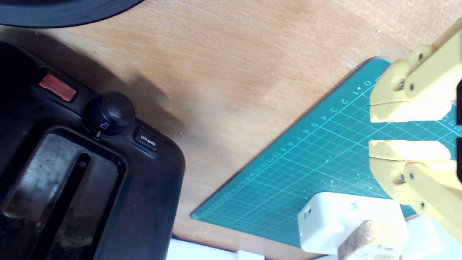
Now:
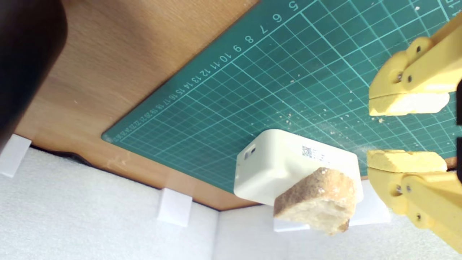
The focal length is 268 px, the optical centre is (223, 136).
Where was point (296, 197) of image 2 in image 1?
[352, 246]
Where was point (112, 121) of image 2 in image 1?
[198, 204]
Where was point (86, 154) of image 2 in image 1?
[177, 231]
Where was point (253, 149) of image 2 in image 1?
[309, 210]
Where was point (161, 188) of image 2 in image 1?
[235, 251]
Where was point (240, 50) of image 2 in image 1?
[286, 150]
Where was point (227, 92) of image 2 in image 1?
[281, 174]
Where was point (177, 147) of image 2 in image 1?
[247, 215]
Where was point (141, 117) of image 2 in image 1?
[220, 198]
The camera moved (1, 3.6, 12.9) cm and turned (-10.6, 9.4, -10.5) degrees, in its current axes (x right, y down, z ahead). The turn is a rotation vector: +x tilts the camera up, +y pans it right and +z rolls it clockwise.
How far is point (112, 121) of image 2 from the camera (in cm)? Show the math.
In image 1: (198, 204)
Lens distortion: small
Corrected for the turn = (198, 204) rotated by (10.6, -9.4, 10.5) degrees = (146, 145)
Shift in x = 146 - 112 = 34 px
Pixels from centre = 146 - 223 = -77 px
Depth = (focal length × move right - pixels from centre × move ahead) / shift = (268 × 1 - (-77) × 12.9) / 34 = (268 - (-993.3)) / 34 = 1261.3 / 34 = 37.1 cm
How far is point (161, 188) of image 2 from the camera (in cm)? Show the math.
In image 1: (235, 251)
Lens distortion: small
Corrected for the turn = (235, 251) rotated by (10.6, -9.4, 10.5) degrees = (176, 193)
Shift in x = 176 - 161 = 15 px
Pixels from centre = 176 - 223 = -47 px
Depth = (focal length × move right - pixels from centre × move ahead) / shift = (268 × 1 - (-47) × 12.9) / 15 = (268 - (-606.3)) / 15 = 874.3 / 15 = 58.3 cm
